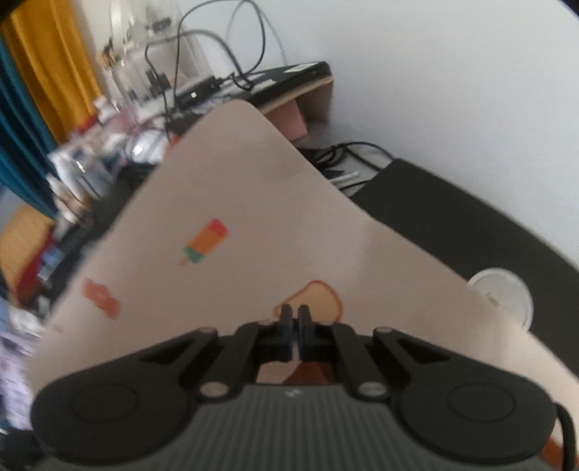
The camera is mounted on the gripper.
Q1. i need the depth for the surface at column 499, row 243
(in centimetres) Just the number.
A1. 17

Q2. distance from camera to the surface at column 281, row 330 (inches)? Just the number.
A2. 4

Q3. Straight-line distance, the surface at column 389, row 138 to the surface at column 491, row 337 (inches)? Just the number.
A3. 10

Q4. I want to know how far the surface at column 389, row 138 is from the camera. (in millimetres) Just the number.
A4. 290

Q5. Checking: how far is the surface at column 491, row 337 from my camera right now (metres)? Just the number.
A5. 0.13

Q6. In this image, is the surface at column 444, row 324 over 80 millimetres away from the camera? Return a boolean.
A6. True

